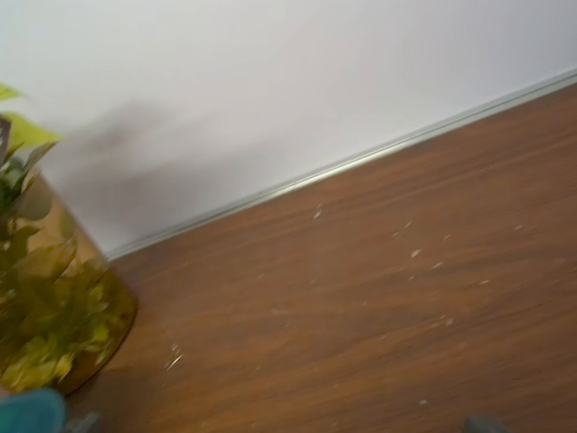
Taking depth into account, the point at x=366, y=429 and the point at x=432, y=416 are 0.039 m apart.
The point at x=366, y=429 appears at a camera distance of 0.241 m.
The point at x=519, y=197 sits 0.336 m from the camera.
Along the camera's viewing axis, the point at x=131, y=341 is 0.396 m out.
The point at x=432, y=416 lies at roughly 0.233 m from the camera.
